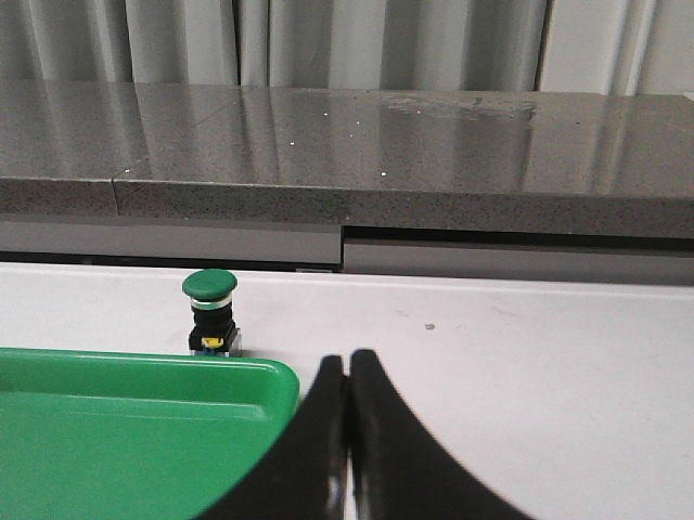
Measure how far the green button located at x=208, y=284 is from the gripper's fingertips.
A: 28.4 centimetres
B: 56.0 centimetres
A
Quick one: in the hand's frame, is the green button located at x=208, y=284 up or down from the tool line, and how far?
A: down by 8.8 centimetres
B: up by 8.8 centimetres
A
